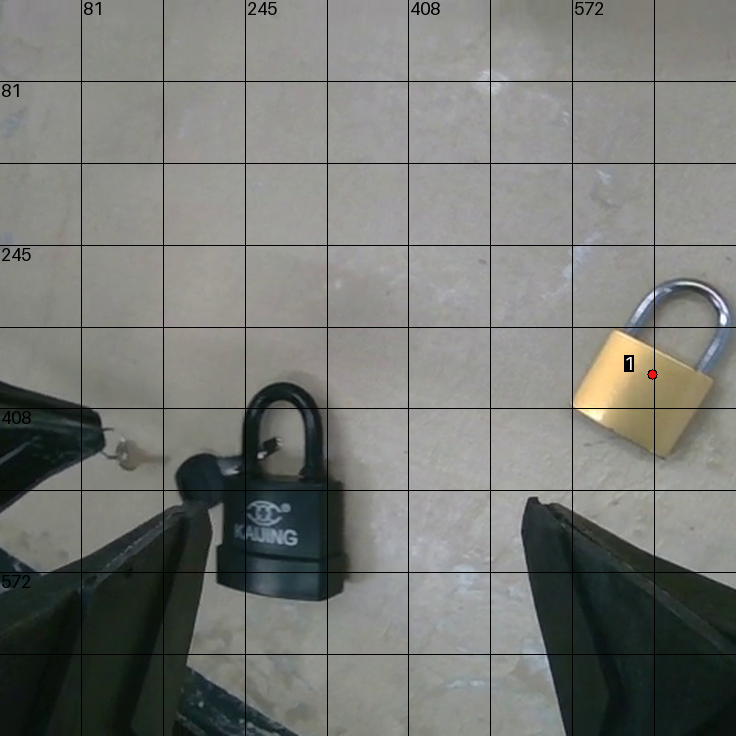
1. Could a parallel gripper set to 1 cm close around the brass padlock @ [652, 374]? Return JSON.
{"value": false}
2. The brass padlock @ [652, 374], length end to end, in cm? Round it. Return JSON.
{"value_cm": 6}
